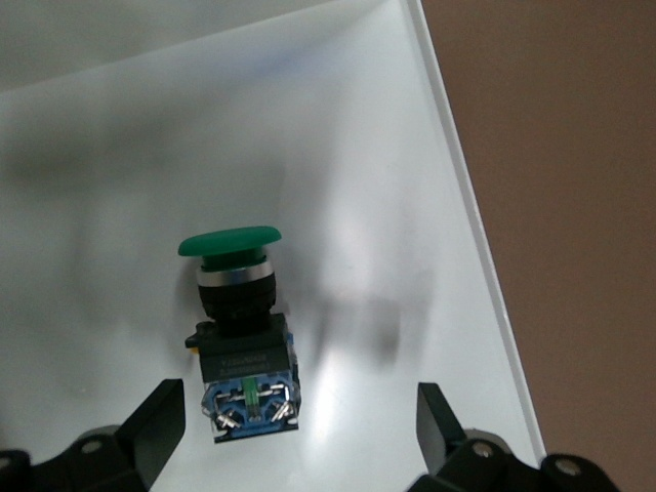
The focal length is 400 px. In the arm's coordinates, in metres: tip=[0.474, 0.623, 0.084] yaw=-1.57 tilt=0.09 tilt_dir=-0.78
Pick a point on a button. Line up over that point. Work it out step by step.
Button: at (239, 324)
Going straight down, the gripper lands at: (304, 391)
Gap right in the picture ≈ -0.024 m
Gap up in the picture ≈ 0.032 m
Picture right, in the arm's axes = (cos(yaw), sin(yaw)) = (cos(-1.57), sin(-1.57)) = (0.001, -1.000)
Picture up, in the arm's axes = (-sin(yaw), cos(yaw)) = (1.000, 0.001)
Move = gap right * picture right + gap up * picture up = -0.024 * (0.001, -1.000) + 0.032 * (1.000, 0.001) = (0.032, 0.024) m
Target = tip + move = (0.474, 0.623) + (0.032, 0.024) = (0.506, 0.647) m
Distance to move = sqrt(0.032^2 + 0.024^2) = 0.040 m
Lined up to begin with (within 0.02 m)? 0.040 >= 0.02, so no
